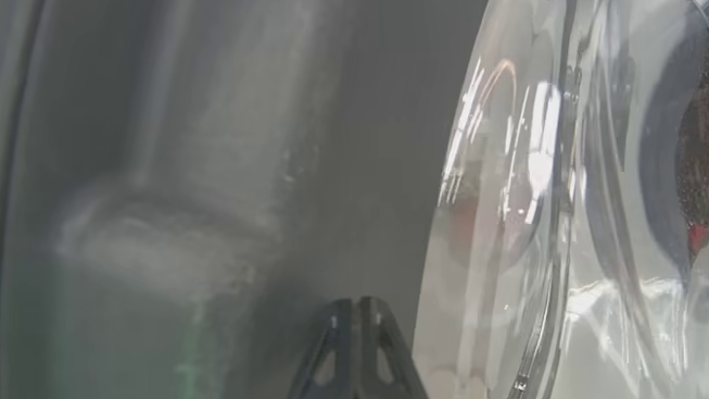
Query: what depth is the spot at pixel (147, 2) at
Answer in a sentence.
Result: The spot at pixel (147, 2) lies at roughly 8.5 cm from the camera.
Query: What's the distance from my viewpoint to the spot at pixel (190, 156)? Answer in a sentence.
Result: From the lens, the spot at pixel (190, 156) is about 8.6 cm away.
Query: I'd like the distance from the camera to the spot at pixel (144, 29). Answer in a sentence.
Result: The spot at pixel (144, 29) has a depth from the camera of 8.5 cm.
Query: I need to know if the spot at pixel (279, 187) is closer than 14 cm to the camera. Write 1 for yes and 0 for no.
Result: 1
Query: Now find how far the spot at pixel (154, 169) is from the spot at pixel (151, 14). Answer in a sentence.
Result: The estimated distance from the spot at pixel (154, 169) to the spot at pixel (151, 14) is 2.4 cm.
